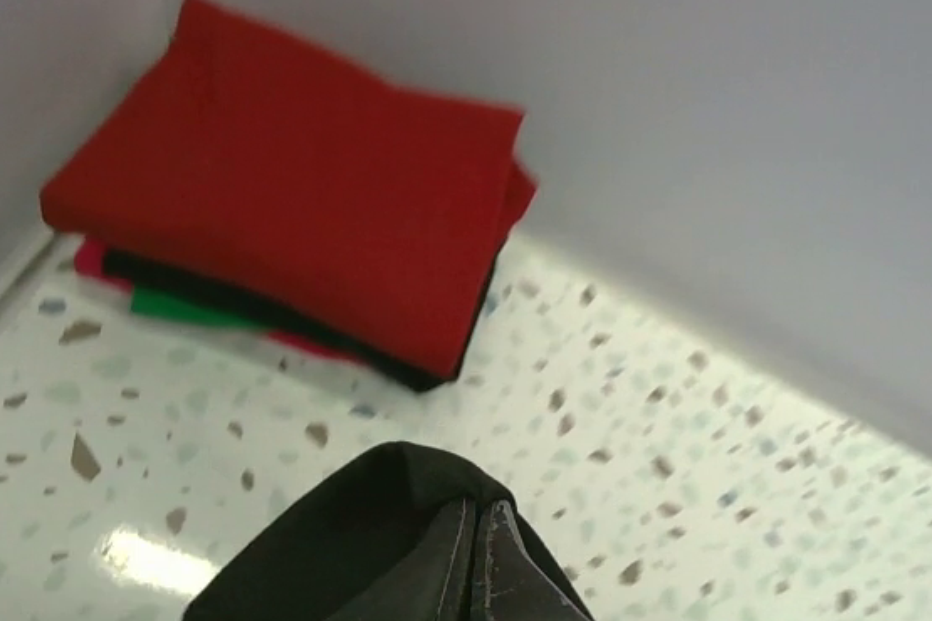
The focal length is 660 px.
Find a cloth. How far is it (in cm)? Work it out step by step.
Location: (259, 165)
Edge pixels: (120, 104), (496, 251)
Apparent span = √((496 - 120)² + (251 - 104)²) = 404 px
Actual span ≈ 25.5 cm
Distance = focal length × actual span / apparent span = 660 × 25.5 / 404 = 41.7 cm
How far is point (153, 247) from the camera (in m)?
0.388
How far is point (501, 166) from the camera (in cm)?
47.2
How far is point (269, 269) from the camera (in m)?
0.395
